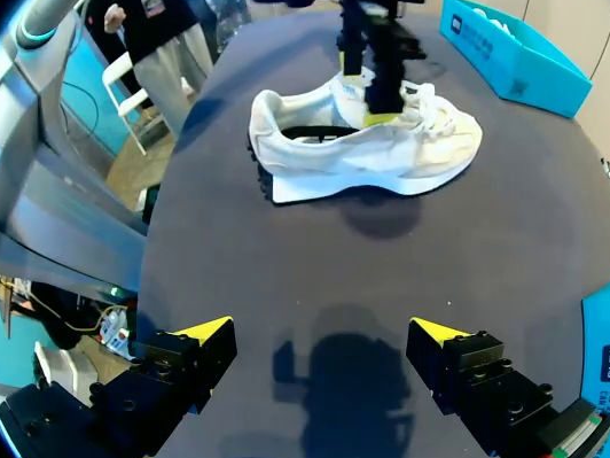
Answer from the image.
please estimate depth for the spot at x=123, y=217
I need it in inches. Format: JSON

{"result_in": 21.5}

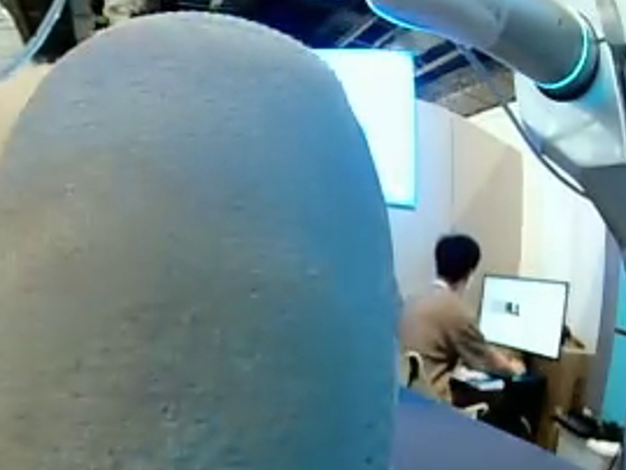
please estimate depth for the spot at x=222, y=122
I need it in inches. Format: JSON

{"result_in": 2.2}

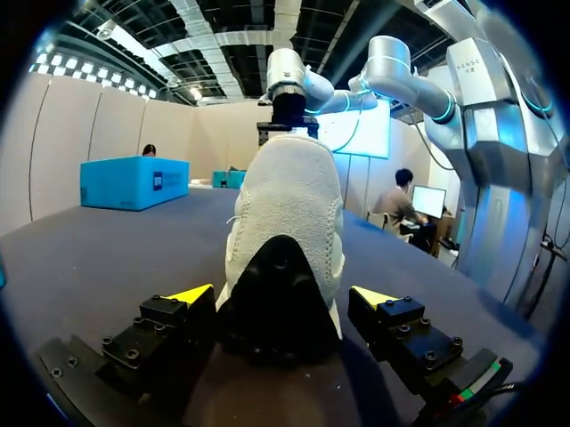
please estimate depth for the spot at x=399, y=188
I need it in inches. Format: JSON

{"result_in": 72.8}

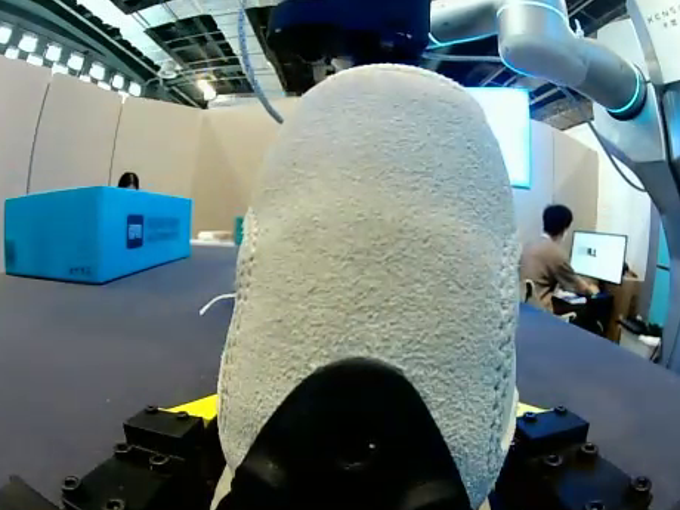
please estimate depth for the spot at x=172, y=43
I need it in inches. Format: JSON

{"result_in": 149.2}

